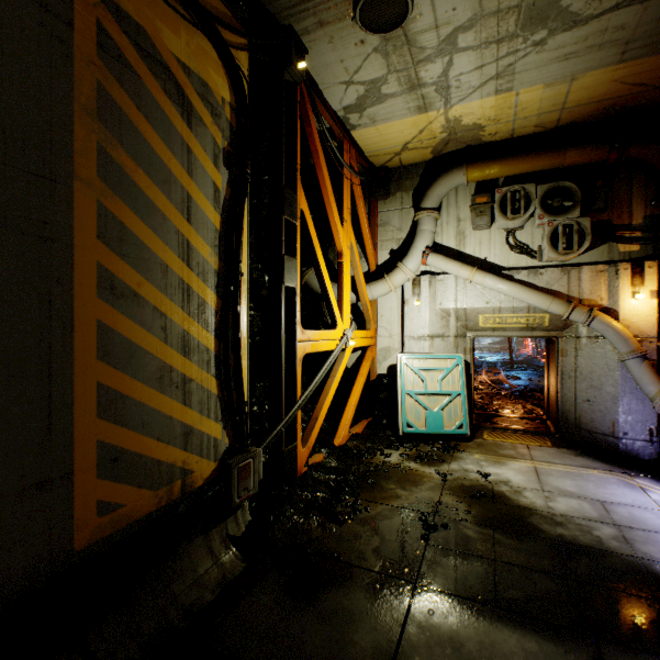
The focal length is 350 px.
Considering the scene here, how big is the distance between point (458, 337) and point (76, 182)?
8531mm

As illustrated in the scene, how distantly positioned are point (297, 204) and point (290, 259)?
0.95 m

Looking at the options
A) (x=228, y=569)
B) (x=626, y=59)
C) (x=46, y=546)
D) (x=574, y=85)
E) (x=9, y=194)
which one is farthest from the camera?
(x=574, y=85)

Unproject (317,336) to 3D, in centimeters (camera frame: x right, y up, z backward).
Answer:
(-22, -12, -650)

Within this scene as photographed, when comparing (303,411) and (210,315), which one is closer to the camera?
(210,315)

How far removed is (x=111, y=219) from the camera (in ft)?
9.50

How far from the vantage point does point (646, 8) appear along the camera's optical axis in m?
5.00

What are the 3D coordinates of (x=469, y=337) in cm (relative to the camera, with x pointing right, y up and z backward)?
(365, -20, -924)

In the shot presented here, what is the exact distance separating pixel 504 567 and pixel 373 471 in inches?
111

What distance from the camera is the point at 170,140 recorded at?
3.44 m

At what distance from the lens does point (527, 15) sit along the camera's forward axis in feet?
16.7

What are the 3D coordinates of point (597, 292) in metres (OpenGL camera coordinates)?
(5.82, 0.81, -7.69)

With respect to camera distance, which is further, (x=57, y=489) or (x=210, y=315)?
(x=210, y=315)

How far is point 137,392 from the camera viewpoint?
123 inches

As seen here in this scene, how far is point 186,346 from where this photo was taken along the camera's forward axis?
3.62 metres

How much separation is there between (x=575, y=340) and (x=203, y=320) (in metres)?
8.27

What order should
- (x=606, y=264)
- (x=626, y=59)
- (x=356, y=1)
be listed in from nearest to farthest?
(x=356, y=1) → (x=626, y=59) → (x=606, y=264)

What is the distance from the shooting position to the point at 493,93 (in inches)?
267

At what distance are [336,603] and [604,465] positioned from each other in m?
6.37

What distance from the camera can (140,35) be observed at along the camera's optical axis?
3.14 m

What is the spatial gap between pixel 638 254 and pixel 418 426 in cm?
604

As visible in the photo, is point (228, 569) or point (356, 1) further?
point (356, 1)

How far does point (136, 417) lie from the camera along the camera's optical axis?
3105 mm
